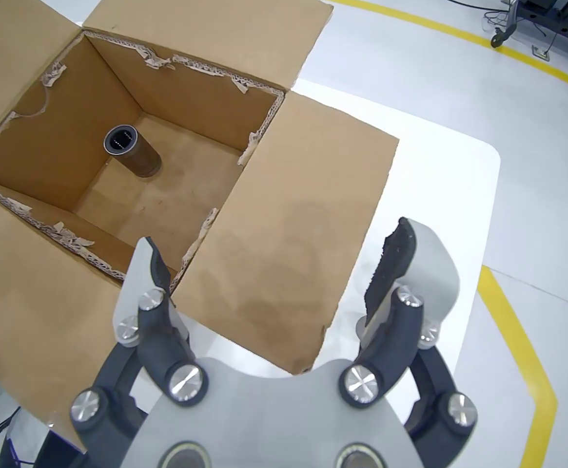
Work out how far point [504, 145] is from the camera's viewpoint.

1.056 m

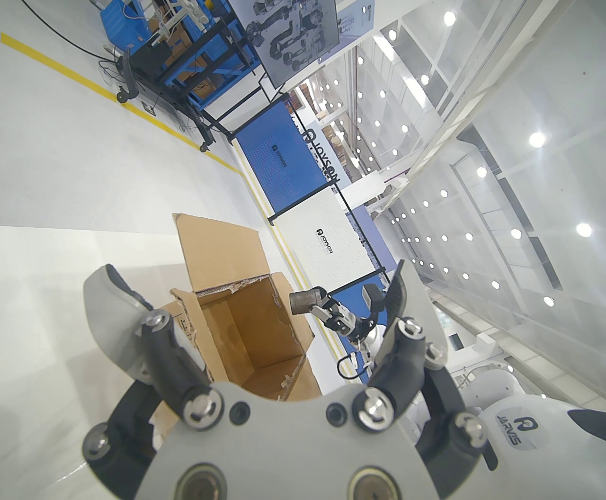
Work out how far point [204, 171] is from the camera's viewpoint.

2.316 m

